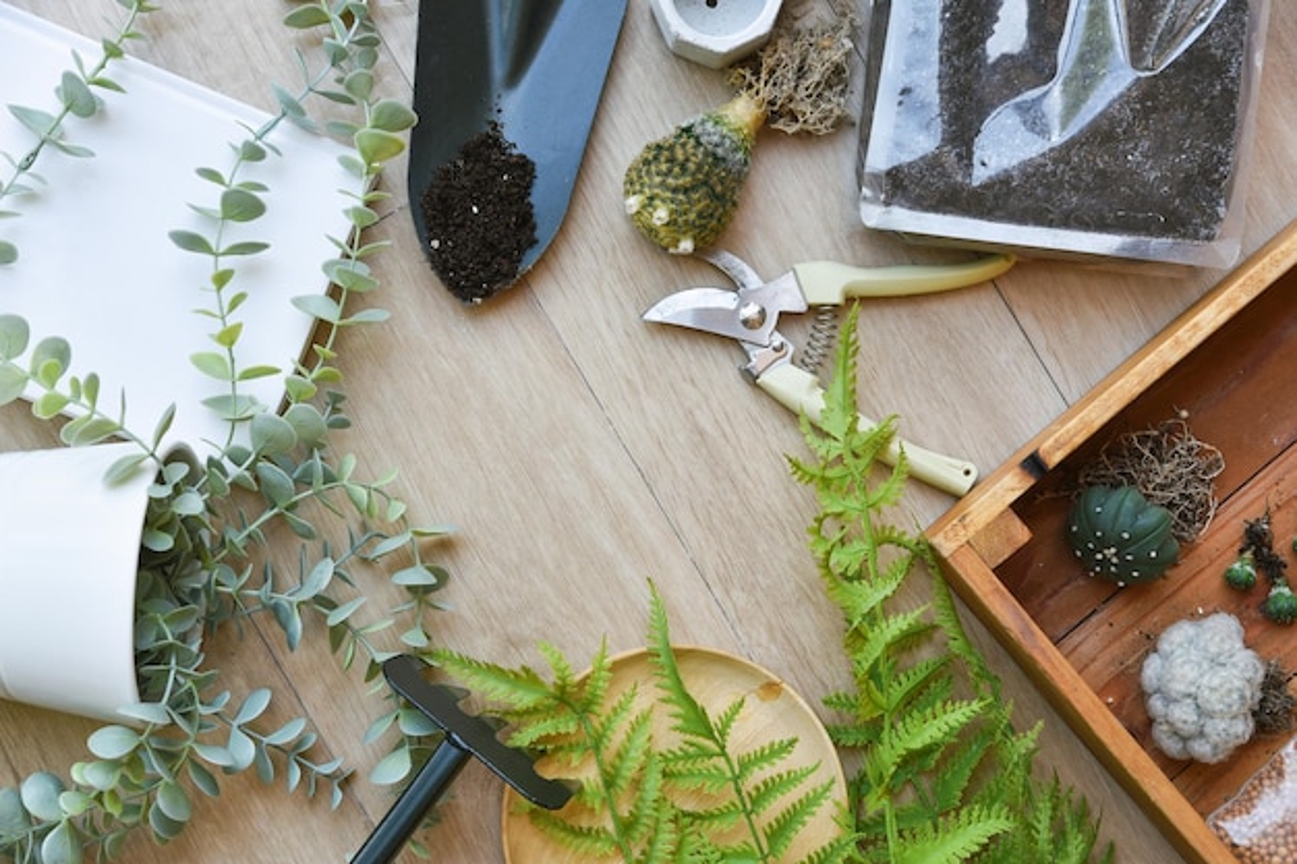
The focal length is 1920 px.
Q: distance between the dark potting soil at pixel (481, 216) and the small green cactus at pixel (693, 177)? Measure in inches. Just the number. 4.2
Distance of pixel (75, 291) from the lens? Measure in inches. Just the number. 36.8
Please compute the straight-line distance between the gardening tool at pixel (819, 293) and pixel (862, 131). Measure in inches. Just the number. 3.3
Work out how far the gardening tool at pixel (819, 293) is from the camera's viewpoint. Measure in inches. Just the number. 37.6
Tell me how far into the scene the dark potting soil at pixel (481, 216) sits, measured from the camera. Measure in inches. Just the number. 37.2
